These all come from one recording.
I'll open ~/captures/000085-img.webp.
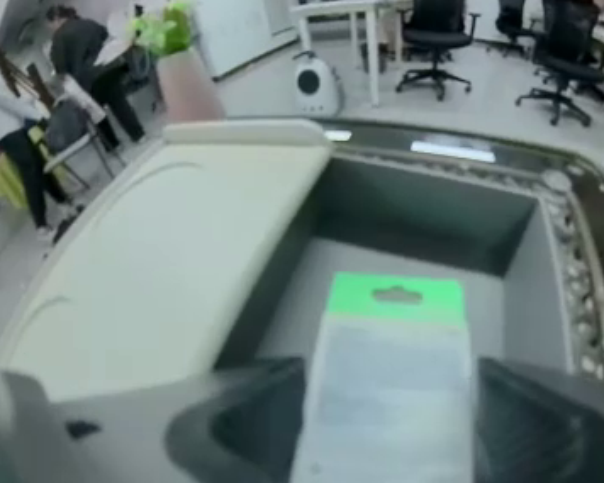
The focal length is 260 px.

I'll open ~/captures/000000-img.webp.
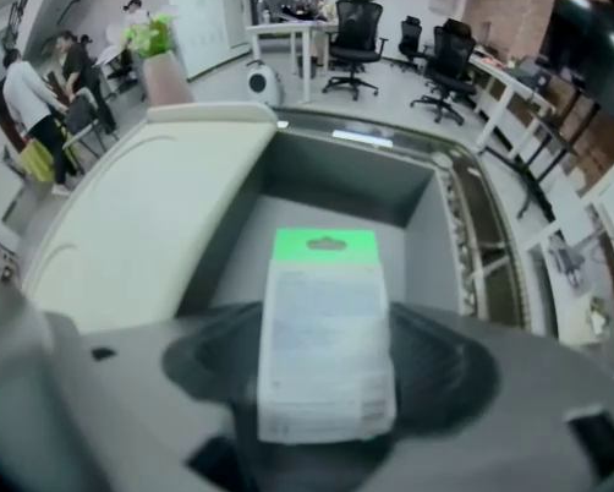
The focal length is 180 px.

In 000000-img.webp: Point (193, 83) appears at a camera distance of 224 cm.
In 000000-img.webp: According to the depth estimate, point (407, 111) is 153 cm from the camera.
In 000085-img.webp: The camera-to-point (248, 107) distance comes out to 244 cm.
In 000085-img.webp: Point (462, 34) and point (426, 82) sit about 64 cm from each other.
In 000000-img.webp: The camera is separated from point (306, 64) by 114 cm.
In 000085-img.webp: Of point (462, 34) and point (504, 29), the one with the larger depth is point (504, 29).
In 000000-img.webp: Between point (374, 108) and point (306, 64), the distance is 88 cm.
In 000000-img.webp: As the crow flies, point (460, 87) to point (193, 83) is 409 cm.
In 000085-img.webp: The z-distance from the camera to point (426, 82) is 204 cm.
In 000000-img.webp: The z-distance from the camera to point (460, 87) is 105 cm.
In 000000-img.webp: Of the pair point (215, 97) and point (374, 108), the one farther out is point (215, 97).
